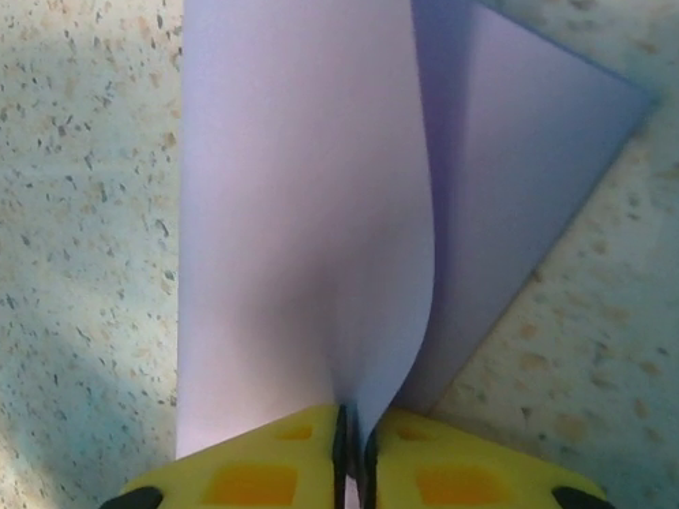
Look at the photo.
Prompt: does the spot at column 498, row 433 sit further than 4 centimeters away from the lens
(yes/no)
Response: yes

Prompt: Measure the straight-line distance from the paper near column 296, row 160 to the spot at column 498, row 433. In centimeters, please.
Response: approx. 5.2 centimeters

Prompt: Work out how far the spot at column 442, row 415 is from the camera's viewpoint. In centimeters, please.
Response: approx. 8.7 centimeters

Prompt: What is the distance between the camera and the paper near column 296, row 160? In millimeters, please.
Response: approx. 85 millimeters

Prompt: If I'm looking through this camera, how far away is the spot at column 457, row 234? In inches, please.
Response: approx. 3.0 inches

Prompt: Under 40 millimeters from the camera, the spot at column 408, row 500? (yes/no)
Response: no

